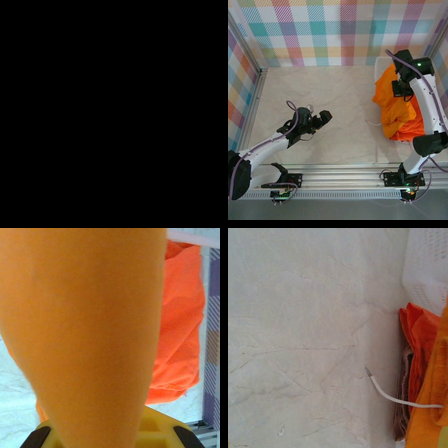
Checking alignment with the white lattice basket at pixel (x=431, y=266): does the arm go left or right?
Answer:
Right for the white lattice basket at pixel (x=431, y=266).
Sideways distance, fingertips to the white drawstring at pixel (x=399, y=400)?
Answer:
About 12.3 cm to the right.
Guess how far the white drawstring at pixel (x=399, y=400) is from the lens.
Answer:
Somewhere near 37.9 cm.
